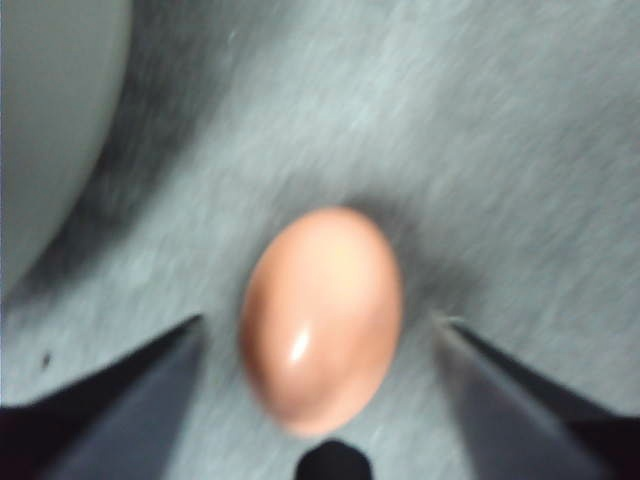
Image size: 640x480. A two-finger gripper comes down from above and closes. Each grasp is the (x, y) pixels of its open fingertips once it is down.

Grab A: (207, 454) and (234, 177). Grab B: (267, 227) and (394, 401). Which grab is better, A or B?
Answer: B

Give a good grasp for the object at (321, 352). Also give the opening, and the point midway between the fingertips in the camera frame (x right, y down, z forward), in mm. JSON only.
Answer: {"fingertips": [[218, 303], [431, 324]], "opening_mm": 66, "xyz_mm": [-2, 23, 139]}

